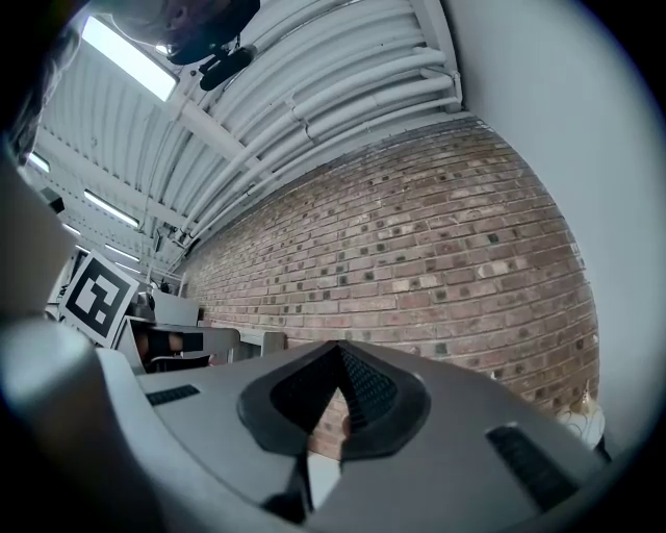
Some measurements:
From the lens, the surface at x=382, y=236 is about sixty-six centimetres away.
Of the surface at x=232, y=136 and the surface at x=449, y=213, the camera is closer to the surface at x=449, y=213.
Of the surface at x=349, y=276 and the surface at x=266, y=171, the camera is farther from the surface at x=266, y=171.
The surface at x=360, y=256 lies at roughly sixty-eight centimetres from the camera.
